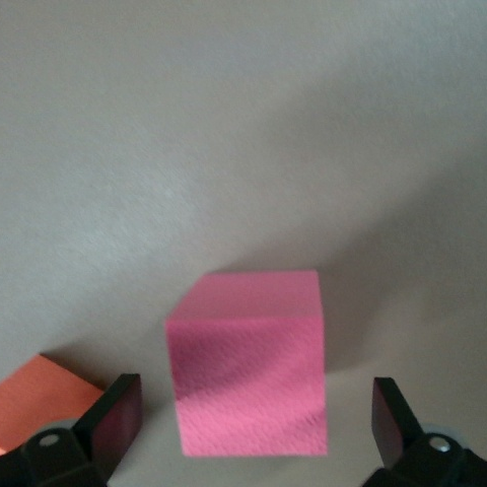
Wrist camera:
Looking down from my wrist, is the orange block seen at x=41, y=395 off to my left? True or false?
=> true
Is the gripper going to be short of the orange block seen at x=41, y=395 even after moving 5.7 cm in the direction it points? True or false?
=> false
